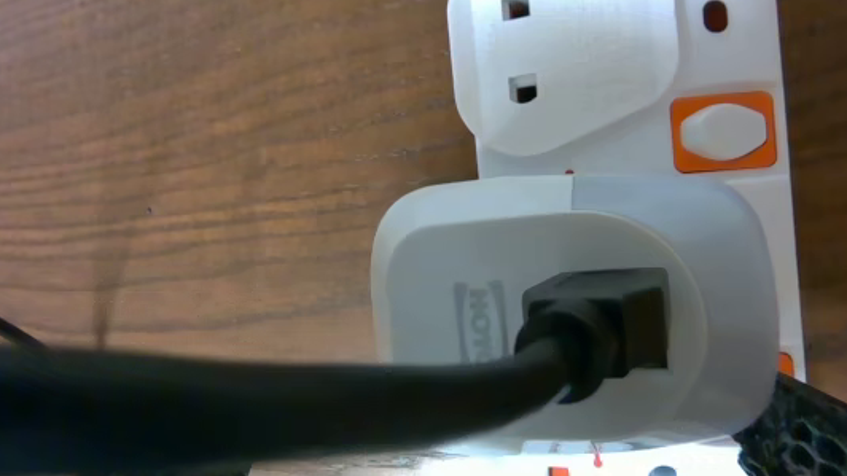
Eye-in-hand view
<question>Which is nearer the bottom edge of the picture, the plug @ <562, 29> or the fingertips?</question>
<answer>the fingertips</answer>
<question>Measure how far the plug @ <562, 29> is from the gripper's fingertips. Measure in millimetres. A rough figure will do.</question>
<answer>about 83 mm</answer>
